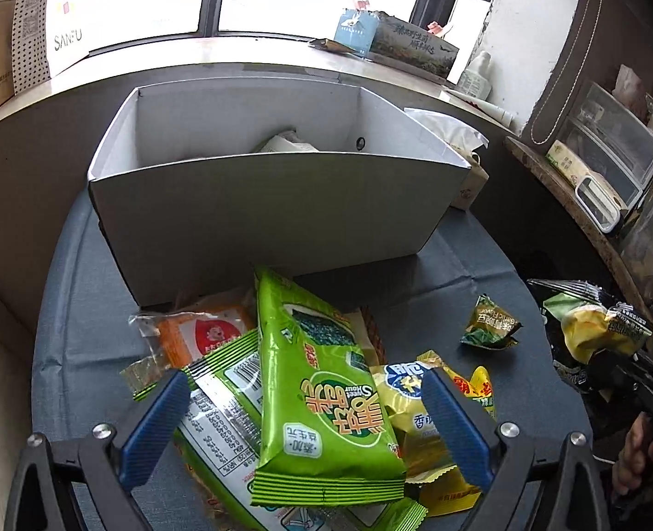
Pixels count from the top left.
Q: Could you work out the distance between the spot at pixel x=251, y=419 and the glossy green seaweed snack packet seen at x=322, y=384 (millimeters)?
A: 35 millimetres.
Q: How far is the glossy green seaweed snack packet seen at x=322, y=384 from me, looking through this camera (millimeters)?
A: 117 millimetres.
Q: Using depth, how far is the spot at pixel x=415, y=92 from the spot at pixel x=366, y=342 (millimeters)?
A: 441 millimetres.
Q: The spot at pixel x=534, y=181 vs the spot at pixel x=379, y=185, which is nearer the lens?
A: The spot at pixel x=379, y=185.
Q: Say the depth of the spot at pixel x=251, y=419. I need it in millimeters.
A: 105 millimetres.
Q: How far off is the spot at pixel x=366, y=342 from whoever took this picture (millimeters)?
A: 203 millimetres.
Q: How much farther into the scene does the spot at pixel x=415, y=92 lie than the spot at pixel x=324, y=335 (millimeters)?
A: 265 millimetres.
